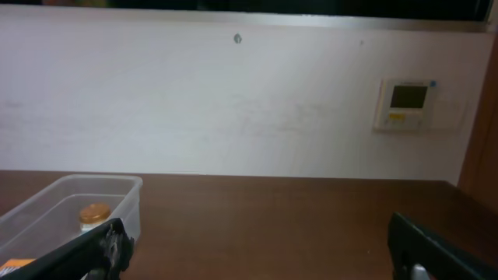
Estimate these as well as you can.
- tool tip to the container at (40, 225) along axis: 19.8 centimeters
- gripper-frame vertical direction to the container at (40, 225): down
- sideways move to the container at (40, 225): left: 29.3 centimeters
